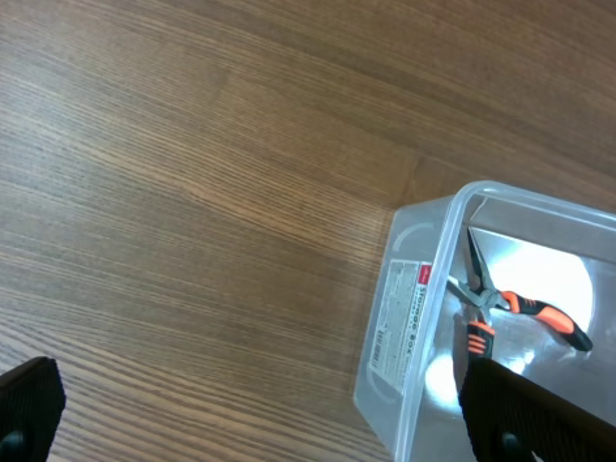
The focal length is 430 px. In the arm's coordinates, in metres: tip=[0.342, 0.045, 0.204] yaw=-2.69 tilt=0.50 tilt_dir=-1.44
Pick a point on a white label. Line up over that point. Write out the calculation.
White label: pixel (409, 273)
Where the gripper would land: (214, 278)
Offset right in the image ≈ 0.124 m
Offset up in the image ≈ 0.008 m
Image right, in the arm's axes = (cos(yaw), sin(yaw)) = (cos(-2.69), sin(-2.69)) = (-0.900, -0.436)
Image up, in the arm's axes = (-sin(yaw), cos(yaw)) = (0.436, -0.900)
Move = offset right × image right + offset up × image up = 0.124 × (-0.900, -0.436) + 0.008 × (0.436, -0.900) = (-0.108, -0.061) m
Goal = tip + move = (0.342, 0.045) + (-0.108, -0.061) = (0.234, -0.016) m
Distance to move = √((-0.108)² + (-0.061)²) = 0.124 m
Already lined up (within 0.02 m)? 0.124 ≥ 0.02, so no
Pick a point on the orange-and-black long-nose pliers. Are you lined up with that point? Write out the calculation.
Orange-and-black long-nose pliers: pixel (480, 296)
Where the gripper would land: (214, 278)
Offset right in the image ≈ 0.210 m
Offset up in the image ≈ -0.015 m
Image right, in the arm's axes = (cos(yaw), sin(yaw)) = (cos(-2.69), sin(-2.69)) = (-0.900, -0.436)
Image up, in the arm's axes = (-sin(yaw), cos(yaw)) = (0.436, -0.900)
Move = offset right × image right + offset up × image up = 0.210 × (-0.900, -0.436) + (-0.015) × (0.436, -0.900) = (-0.196, -0.078) m
Goal = tip + move = (0.342, 0.045) + (-0.196, -0.078) = (0.146, -0.033) m
Distance to move = √((-0.196)² + (-0.078)²) = 0.211 m
Lined up (within 0.02 m)? 0.211 ≥ 0.02, so no
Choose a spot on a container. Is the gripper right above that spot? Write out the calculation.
Container: pixel (576, 257)
Where the gripper would land: (214, 278)
Offset right in the image ≈ 0.312 m
Offset up in the image ≈ 0.014 m
Image right, in the arm's axes = (cos(yaw), sin(yaw)) = (cos(-2.69), sin(-2.69)) = (-0.900, -0.436)
Image up, in the arm's axes = (-sin(yaw), cos(yaw)) = (0.436, -0.900)
Move = offset right × image right + offset up × image up = 0.312 × (-0.900, -0.436) + 0.014 × (0.436, -0.900) = (-0.275, -0.149) m
Goal = tip + move = (0.342, 0.045) + (-0.275, -0.149) = (0.067, -0.104) m
Distance to move = √((-0.275)² + (-0.149)²) = 0.313 m
Lined up (within 0.02 m)? 0.313 ≥ 0.02, so no
